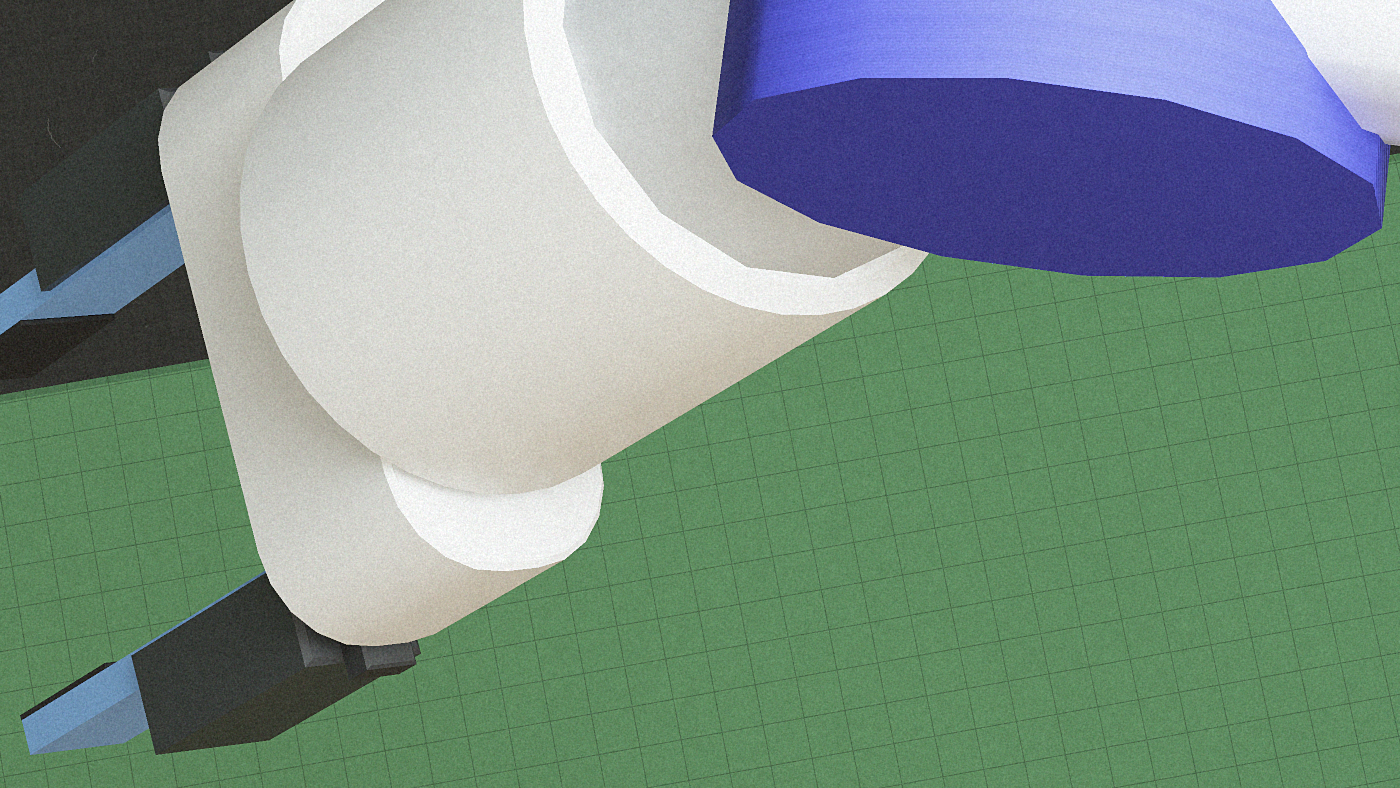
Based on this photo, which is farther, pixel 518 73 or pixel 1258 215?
pixel 518 73

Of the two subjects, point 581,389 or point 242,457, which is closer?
point 581,389

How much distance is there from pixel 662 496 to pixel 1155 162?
1.718 feet

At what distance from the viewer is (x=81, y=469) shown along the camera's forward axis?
1197 millimetres

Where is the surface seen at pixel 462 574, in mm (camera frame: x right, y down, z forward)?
(-33, 25, 808)

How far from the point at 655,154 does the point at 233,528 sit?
47.2cm

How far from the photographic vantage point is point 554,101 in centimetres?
74.0

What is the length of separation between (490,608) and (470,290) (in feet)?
1.423

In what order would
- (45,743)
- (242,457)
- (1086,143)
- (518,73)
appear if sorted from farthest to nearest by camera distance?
1. (45,743)
2. (242,457)
3. (518,73)
4. (1086,143)

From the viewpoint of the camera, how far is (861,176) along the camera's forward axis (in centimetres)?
70.4

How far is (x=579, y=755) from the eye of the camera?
1.188 meters

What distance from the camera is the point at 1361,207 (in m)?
0.690

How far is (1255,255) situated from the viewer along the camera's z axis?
0.716 m

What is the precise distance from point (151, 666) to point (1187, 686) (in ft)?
1.228

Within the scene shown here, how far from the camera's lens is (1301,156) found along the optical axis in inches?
26.51

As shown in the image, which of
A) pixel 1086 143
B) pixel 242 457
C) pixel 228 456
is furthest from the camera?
pixel 228 456

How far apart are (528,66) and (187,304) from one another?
1362 mm

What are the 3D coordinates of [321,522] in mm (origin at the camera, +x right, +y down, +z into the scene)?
(-53, 18, 817)

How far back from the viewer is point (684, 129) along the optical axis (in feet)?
2.397

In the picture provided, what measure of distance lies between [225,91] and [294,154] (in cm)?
4.3

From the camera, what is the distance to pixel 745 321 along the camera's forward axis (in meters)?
0.753

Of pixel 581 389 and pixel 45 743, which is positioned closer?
pixel 581 389

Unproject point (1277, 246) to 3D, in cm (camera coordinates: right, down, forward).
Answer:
(7.1, -1.8, 71.1)
